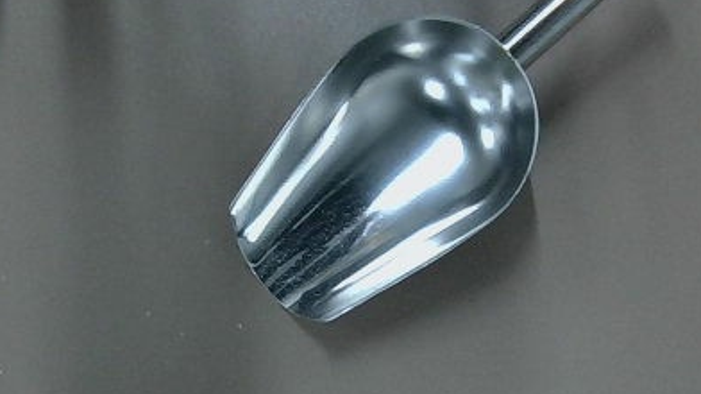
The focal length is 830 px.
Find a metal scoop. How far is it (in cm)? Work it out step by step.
Location: (390, 203)
Opposite edges: (422, 18), (528, 178)
Size in pixels = sqrt((528 - 422)^2 + (178 - 18)^2) = 192 px
Physical size: about 8.1 cm
Depth = focal length * physical size / size in pixels = 830 * 8.1 / 192 = 35.0 cm
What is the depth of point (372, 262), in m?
0.36
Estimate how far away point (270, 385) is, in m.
0.38
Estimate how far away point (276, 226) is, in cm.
36.5
